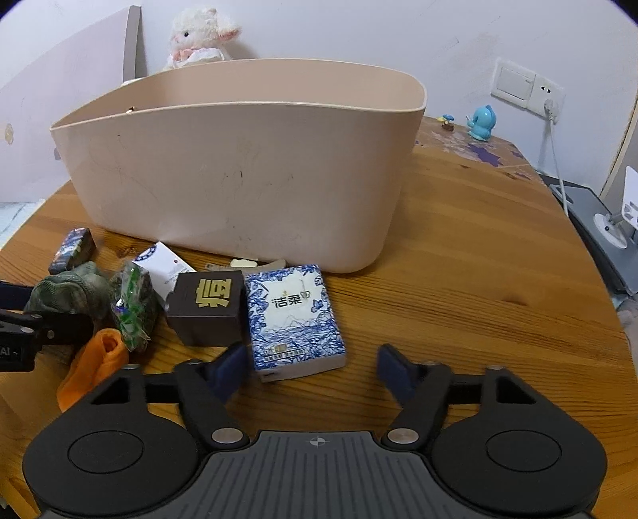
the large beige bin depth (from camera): 0.135 metres
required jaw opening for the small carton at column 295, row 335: 0.045 metres
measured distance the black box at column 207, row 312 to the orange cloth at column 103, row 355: 0.069 metres
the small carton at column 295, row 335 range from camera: 0.149 metres
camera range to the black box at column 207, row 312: 0.146 metres
